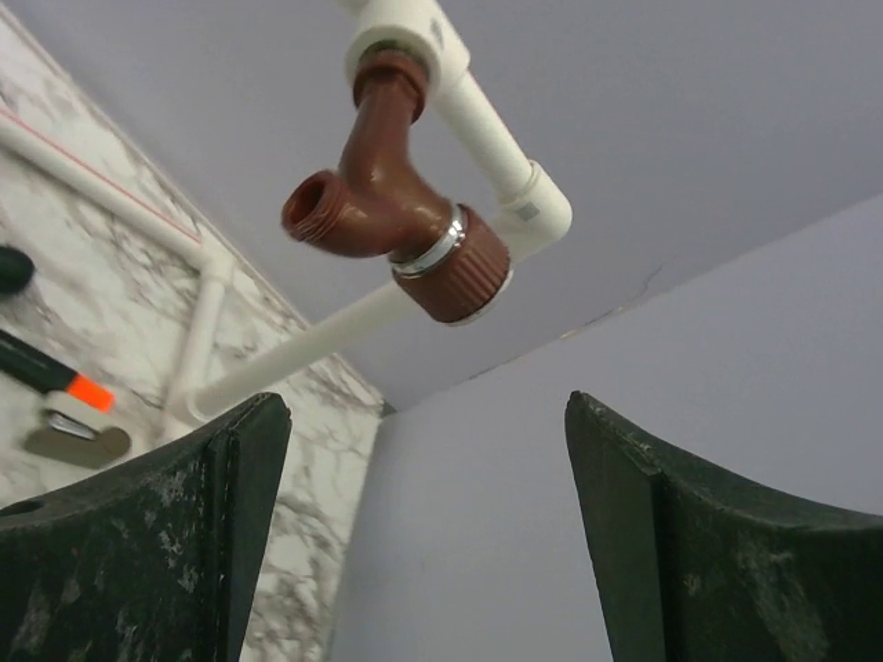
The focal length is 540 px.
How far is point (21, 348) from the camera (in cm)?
39.2
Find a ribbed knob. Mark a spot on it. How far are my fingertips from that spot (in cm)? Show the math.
Where the fingertips would meet: pixel (424, 406), depth ≈ 14.9 cm
Ribbed knob: pixel (467, 282), depth ≈ 17.9 cm
Ahead = object depth − fingertip depth = 17.9 − 14.9 = 3.0 cm
Right of the fingertips ≈ 1.3 cm
Down from the fingertips ≈ -3.7 cm
Distance = √(ahead² + right² + down²) = √(3.0² + 1.3² + (-3.7)²) = 4.9 cm
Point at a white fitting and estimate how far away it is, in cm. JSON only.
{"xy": [415, 24], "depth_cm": 19.6}
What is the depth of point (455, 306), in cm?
18.4
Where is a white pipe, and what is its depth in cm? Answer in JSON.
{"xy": [32, 145], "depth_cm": 47.6}
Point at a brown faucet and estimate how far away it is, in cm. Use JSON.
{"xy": [373, 207], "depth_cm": 15.0}
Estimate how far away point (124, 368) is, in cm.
47.0
